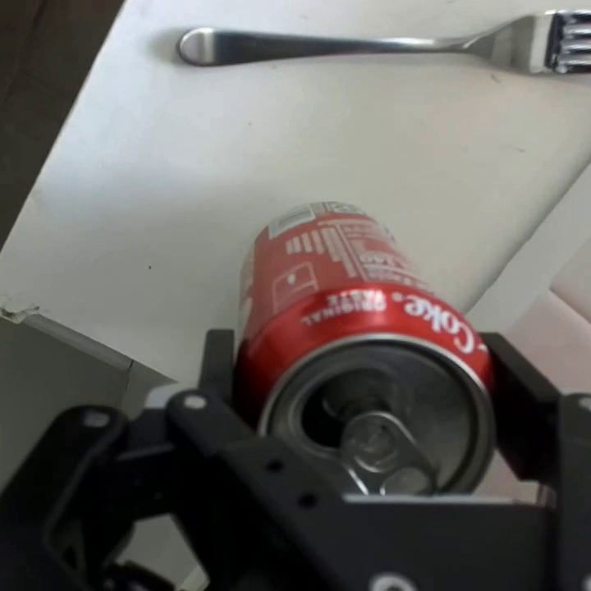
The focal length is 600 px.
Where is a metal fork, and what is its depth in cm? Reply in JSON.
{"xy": [544, 43], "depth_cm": 21.8}
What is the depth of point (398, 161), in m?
0.242
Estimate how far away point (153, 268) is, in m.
0.256
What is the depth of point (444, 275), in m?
0.263
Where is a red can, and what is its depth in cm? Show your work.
Pixel: (365, 362)
Endpoints: (239, 348), (485, 348)
Apparent size = 485 - 239 = 246 px
Actual size ≈ 5.6 cm
Depth = focal length · actual size / apparent size = 600 · 5.6 / 246 = 13.7 cm
